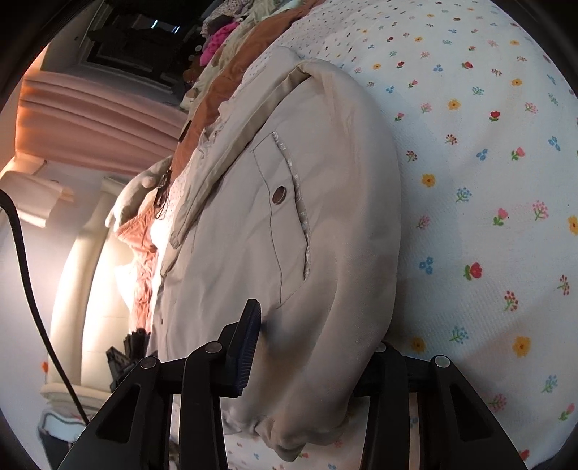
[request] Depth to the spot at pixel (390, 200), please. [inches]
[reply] It's 3.2 in away.
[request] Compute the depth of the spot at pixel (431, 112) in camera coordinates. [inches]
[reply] I'd say 3.3 in.
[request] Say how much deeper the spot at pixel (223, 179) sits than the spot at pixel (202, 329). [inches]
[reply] My estimate is 5.8 in.
